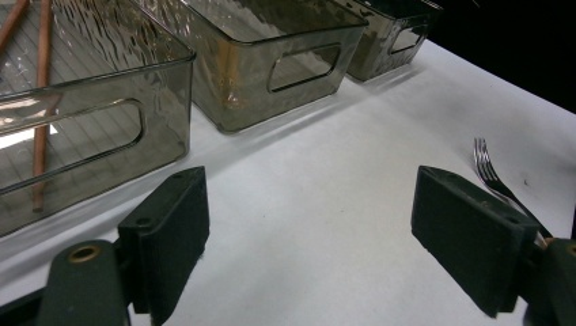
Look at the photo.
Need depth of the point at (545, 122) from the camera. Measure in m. Roughly 0.413 m.
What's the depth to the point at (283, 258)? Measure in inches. 6.8 in, roughly.
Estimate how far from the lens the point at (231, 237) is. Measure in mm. Looks like 175 mm.
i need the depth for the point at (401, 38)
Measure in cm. 34.3 cm.
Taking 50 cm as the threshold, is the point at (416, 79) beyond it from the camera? no
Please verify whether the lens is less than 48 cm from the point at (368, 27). yes
